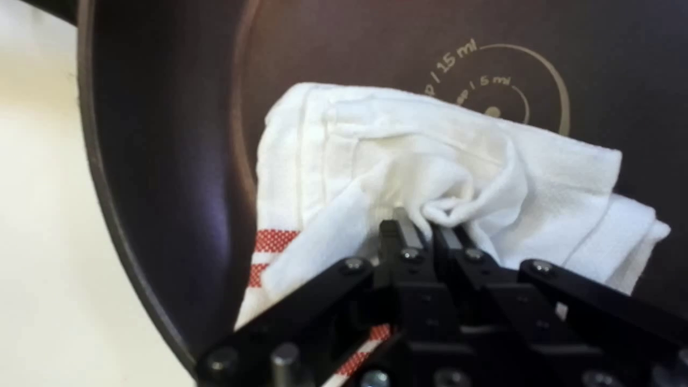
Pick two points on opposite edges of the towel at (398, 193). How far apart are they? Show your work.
Physical size ≈ 13.6 cm
Edges: (257, 206), (617, 174)
Size in pixels = √((617 - 257)² + (206 - 174)²) = 361 px
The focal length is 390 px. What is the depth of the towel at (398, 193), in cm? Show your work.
Depth = focal length × physical size / size in pixels = 390 × 13.6 / 361 = 14.7 cm
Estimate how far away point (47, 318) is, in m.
0.26
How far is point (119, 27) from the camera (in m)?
0.16
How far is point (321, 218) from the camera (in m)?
0.15
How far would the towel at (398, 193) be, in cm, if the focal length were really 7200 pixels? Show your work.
Depth = focal length × physical size / size in pixels = 7200 × 13.6 / 361 = 271.2 cm
